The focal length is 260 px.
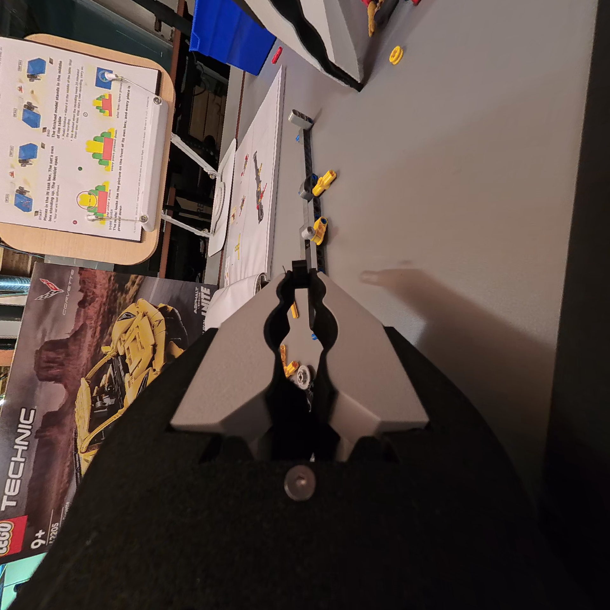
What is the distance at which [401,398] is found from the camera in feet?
0.232

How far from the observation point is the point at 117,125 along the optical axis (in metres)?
0.416

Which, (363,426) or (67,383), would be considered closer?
(363,426)

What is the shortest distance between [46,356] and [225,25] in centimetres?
51.5

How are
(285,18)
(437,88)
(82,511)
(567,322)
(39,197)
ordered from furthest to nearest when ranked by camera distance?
(39,197), (285,18), (437,88), (567,322), (82,511)

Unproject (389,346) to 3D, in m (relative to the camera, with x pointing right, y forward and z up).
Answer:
(0.029, 0.088, -0.014)

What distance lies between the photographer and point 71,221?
41.3 cm

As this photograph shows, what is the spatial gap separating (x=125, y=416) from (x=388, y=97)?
208mm

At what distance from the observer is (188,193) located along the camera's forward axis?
1.851 metres

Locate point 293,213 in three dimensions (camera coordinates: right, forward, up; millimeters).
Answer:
(-11, 257, 92)

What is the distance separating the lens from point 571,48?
0.087m

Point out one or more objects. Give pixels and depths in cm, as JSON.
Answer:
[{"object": "board", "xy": [82, 142], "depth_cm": 41.1}]

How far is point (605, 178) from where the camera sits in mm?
65

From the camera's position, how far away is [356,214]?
174mm

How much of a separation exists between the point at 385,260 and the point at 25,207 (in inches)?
22.23

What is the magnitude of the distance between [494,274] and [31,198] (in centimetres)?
61.0

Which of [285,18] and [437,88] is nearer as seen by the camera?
[437,88]

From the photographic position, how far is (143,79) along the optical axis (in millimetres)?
418
